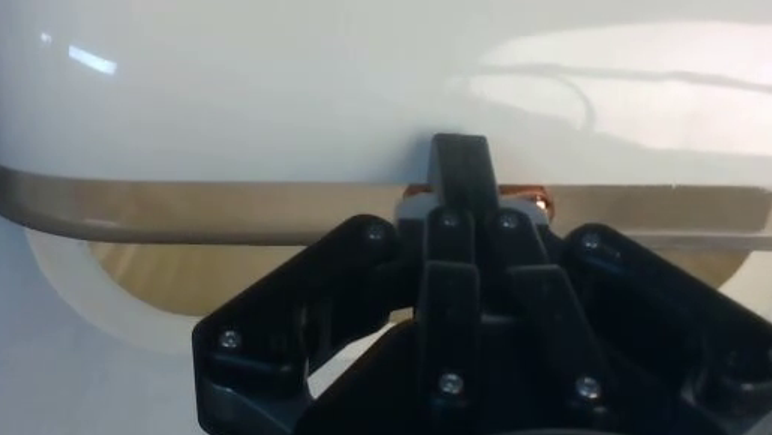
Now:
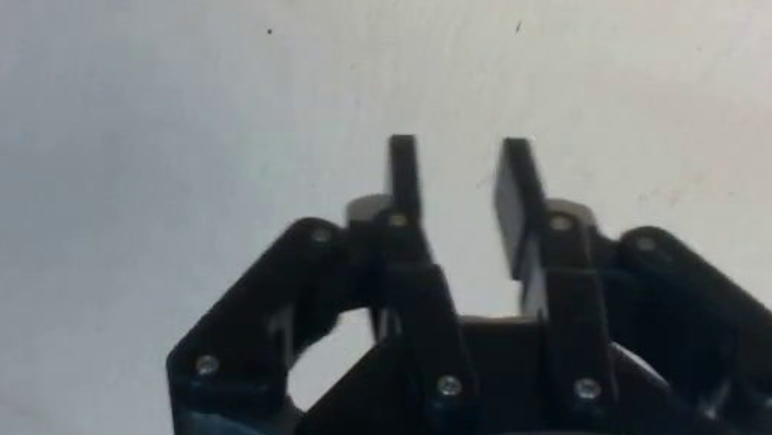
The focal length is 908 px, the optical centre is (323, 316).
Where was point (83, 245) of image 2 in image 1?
out of view
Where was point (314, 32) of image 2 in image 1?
hidden
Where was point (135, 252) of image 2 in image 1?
out of view
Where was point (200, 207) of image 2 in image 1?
out of view
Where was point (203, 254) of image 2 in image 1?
out of view
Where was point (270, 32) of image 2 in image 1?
hidden
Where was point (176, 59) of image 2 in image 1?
out of view
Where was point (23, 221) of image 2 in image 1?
out of view
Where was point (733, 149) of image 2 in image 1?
out of view
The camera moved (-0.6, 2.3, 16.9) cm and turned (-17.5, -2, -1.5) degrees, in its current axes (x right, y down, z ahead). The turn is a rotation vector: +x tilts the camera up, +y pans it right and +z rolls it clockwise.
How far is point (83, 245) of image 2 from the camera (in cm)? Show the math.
In image 1: out of view, so can't triangulate
Depth ≈ 52.1 cm
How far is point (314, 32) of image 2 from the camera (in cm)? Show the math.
In image 1: hidden, so can't triangulate
Depth ≈ 43.0 cm
